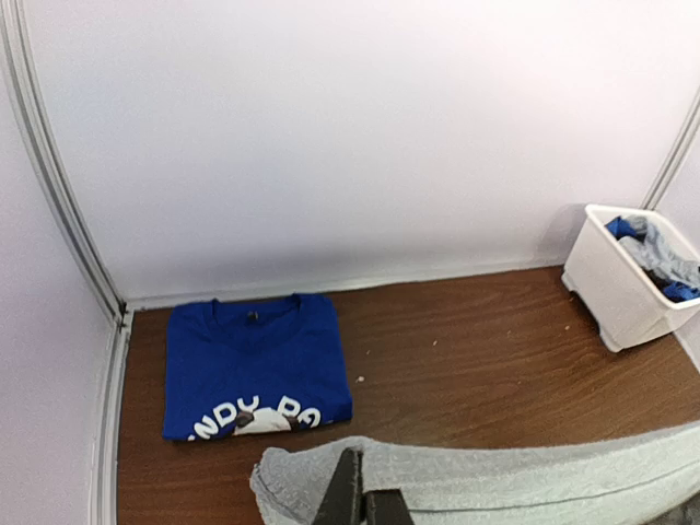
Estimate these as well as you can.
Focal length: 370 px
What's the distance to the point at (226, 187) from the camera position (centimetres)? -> 48.2 centimetres or so.
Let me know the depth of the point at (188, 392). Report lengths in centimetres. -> Close to 44.0 centimetres.
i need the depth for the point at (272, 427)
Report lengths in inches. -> Somewhere near 17.1 inches.
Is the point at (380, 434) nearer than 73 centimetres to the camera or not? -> yep
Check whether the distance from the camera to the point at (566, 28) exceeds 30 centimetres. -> yep
